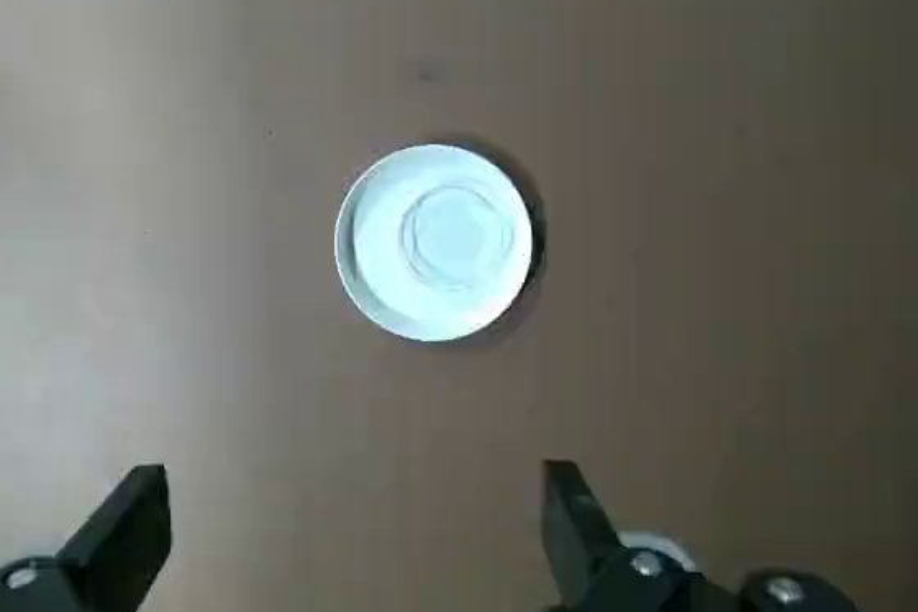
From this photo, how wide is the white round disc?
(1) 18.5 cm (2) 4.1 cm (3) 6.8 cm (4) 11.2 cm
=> 1
